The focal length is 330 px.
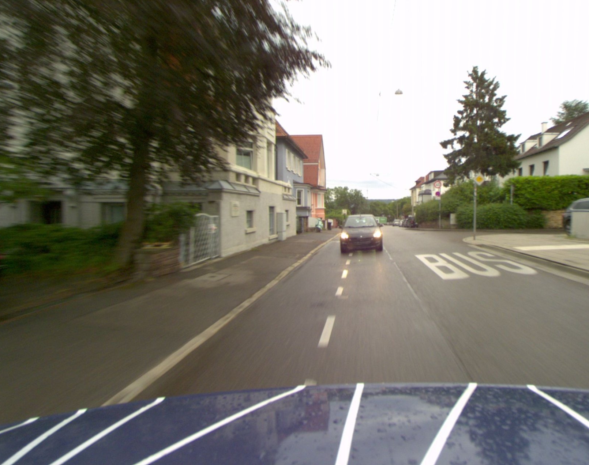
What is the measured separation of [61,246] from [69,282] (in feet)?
5.49

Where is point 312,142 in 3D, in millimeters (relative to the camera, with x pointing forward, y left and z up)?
(44474, -2717, 12105)

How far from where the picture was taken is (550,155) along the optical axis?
24.8 metres

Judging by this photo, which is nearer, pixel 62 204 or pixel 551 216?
pixel 62 204

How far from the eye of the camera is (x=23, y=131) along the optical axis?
20.3ft

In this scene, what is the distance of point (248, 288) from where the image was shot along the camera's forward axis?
757 cm

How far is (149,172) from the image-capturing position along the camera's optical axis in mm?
8662

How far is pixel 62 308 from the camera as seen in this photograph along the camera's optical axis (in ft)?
20.4

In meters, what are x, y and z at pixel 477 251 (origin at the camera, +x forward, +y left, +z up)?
(11.30, -6.80, -0.74)

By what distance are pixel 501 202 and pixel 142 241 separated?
75.5 feet

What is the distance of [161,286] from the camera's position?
759cm

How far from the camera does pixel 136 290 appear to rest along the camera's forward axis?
23.8ft

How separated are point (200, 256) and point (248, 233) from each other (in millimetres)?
3384

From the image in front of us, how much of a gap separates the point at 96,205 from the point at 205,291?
6258 millimetres

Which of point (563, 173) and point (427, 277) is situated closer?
point (427, 277)

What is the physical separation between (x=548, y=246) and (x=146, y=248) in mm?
12635

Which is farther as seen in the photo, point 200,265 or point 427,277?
point 200,265

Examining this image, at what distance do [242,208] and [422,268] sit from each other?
6682 mm

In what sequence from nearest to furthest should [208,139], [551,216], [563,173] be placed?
[208,139], [551,216], [563,173]

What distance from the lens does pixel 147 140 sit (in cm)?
649

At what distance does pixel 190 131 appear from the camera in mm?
6171

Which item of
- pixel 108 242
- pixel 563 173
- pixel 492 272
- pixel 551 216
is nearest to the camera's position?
pixel 492 272

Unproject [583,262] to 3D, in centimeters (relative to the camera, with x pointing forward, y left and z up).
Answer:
(733, -743, -80)
